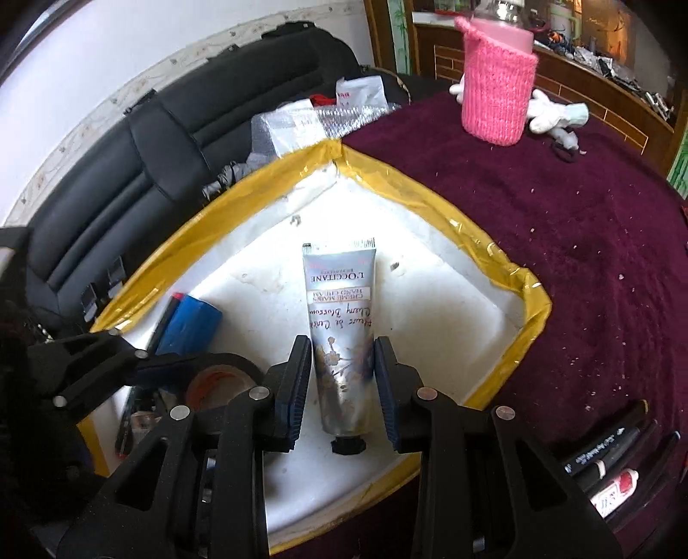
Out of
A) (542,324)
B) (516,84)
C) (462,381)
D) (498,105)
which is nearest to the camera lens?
(542,324)

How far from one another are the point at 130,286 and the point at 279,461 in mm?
155

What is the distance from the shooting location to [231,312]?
0.565 ft

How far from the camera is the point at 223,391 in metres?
0.140

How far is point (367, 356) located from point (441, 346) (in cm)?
5.3

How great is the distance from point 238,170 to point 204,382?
2.870 feet

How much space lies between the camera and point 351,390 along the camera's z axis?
0.106 meters

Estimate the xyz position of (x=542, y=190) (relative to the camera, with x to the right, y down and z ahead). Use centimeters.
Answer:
(19.2, -8.5, 18.8)

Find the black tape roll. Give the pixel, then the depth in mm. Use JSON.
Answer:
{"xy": [214, 369], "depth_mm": 134}

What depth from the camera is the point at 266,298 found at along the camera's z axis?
173 mm

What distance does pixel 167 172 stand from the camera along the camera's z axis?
715 millimetres

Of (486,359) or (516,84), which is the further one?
(516,84)

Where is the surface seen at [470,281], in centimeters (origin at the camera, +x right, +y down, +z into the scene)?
(7.9, 0.1, 14.9)

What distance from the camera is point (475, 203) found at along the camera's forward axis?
0.625 ft

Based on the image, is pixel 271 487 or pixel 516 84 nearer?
pixel 271 487

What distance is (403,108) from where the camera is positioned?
291mm

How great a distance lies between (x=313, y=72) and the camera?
0.878 metres

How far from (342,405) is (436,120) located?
317mm
